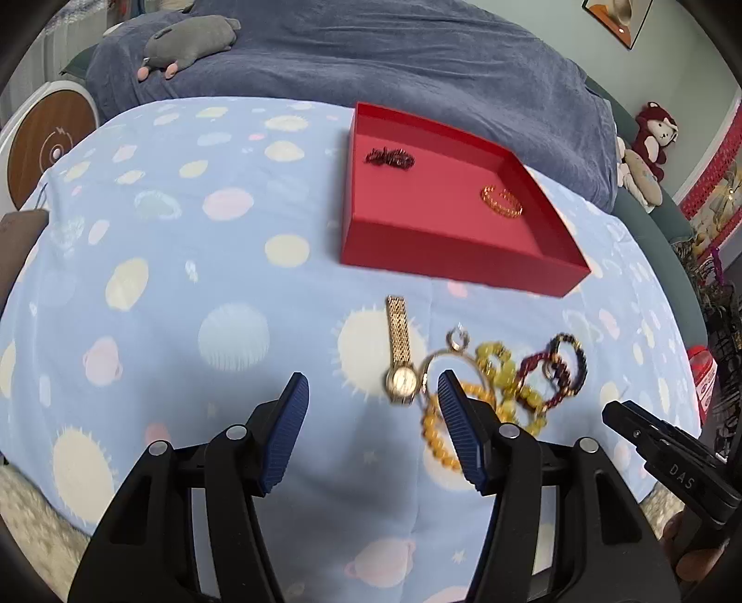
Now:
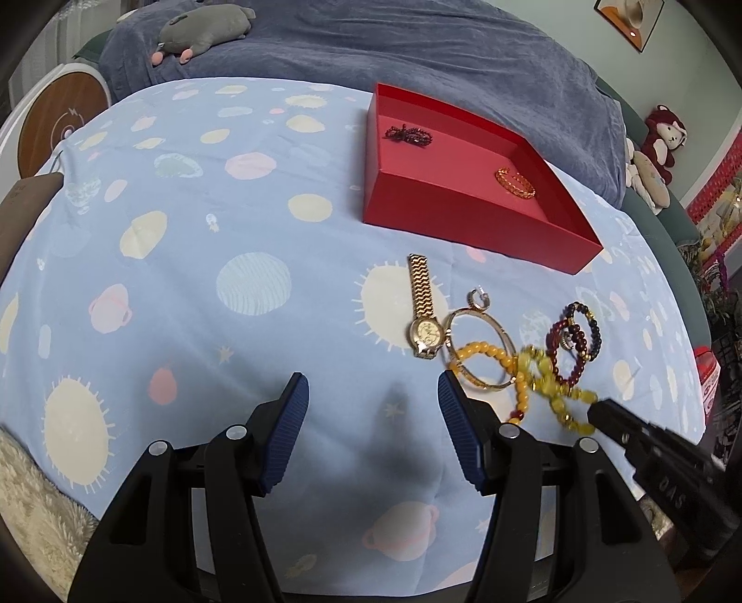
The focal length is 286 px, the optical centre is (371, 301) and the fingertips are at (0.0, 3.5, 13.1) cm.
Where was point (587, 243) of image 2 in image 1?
[575, 269]
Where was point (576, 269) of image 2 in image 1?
[563, 292]
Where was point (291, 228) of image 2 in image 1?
[268, 276]
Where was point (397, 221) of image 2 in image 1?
[376, 260]
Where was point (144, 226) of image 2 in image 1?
[127, 275]
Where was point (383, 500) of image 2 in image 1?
[361, 536]
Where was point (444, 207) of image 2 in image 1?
[422, 247]
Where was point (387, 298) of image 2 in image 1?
[363, 346]
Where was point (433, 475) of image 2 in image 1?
[409, 514]
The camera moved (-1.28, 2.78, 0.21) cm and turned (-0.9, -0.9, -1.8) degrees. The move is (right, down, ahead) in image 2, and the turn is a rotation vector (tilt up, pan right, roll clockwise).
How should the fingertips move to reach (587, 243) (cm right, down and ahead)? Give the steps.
Match in image 1: (575, 269)
Lens distortion: too large to triangulate
Depth ≈ 21.2 cm
Right of the camera ≈ 20.7 cm
Down from the camera ≈ -5.5 cm
From the fingertips = (right, down, depth) - fingertips = (20.7, -5.5, 21.2) - (0.0, 3.5, 13.1) = (20.7, -9.0, 8.1) cm
Would closing now pinch that exact spot? no
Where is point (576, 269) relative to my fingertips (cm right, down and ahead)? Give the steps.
Match in image 1: (563, 292)
Lens distortion: too large to triangulate
Depth ≈ 24.8 cm
Right of the camera ≈ 21.9 cm
Down from the camera ≈ -3.5 cm
From the fingertips = (right, down, depth) - fingertips = (21.9, -3.5, 24.8) - (0.0, 3.5, 13.1) = (21.9, -7.0, 11.7) cm
Would closing now pinch that exact spot? no
